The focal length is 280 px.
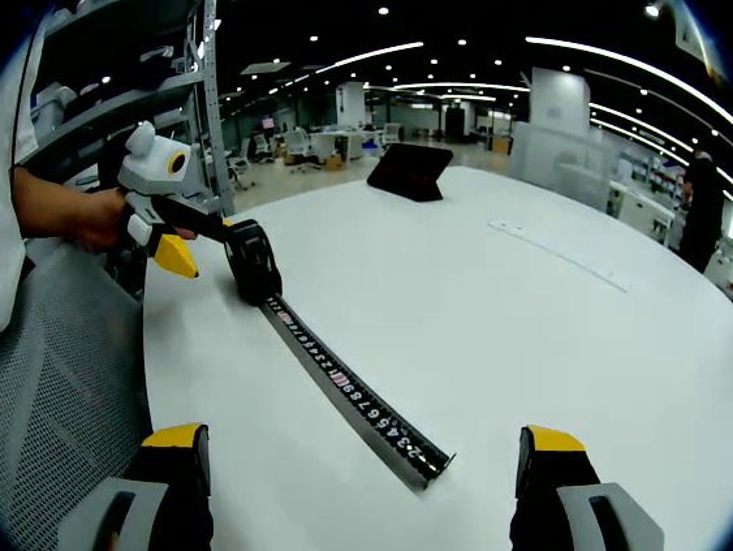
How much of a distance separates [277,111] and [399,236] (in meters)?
6.109

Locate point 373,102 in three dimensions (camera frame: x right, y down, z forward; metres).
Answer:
(0.149, -3.802, 5.185)

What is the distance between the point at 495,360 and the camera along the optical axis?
224 mm

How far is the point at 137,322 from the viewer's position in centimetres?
28.6

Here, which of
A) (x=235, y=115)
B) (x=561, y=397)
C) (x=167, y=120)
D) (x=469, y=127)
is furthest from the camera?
(x=469, y=127)

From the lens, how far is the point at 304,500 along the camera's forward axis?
0.127 metres

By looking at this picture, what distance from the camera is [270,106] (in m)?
4.919

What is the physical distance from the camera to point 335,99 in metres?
5.230

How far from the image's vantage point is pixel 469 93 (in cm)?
499.2

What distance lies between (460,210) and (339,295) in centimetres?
38.3

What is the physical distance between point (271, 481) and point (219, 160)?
101.9cm

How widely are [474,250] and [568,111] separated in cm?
549.4

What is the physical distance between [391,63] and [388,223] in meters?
6.020

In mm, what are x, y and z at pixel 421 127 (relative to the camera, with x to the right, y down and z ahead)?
(1190, -3261, 5334)

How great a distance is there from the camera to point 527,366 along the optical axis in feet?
0.702

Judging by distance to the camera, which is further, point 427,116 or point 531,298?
point 427,116

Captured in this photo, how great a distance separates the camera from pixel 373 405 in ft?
0.582

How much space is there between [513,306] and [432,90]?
661.7cm

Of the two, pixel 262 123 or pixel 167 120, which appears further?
pixel 262 123

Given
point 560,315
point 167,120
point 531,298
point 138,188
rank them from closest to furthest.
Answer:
point 138,188, point 560,315, point 531,298, point 167,120

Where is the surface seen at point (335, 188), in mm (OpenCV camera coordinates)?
(-84, -237, 719)

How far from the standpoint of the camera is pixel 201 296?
1.039ft

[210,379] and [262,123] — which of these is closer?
[210,379]
